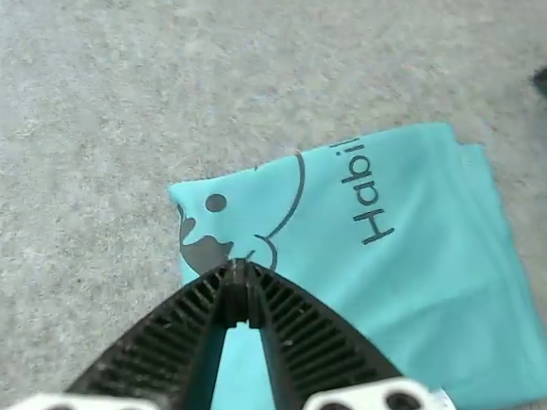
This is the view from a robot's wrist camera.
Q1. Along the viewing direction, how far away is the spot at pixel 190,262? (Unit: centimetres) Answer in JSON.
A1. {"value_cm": 22.8}

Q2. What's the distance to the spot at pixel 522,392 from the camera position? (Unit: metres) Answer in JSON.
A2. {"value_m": 0.219}

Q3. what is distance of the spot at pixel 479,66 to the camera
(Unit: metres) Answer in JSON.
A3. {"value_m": 0.292}

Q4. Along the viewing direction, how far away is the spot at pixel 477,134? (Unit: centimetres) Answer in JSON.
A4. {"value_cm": 27.2}

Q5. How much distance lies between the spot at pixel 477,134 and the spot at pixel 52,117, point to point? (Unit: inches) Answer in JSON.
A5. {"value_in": 10.4}

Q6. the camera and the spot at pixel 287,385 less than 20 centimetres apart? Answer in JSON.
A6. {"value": true}

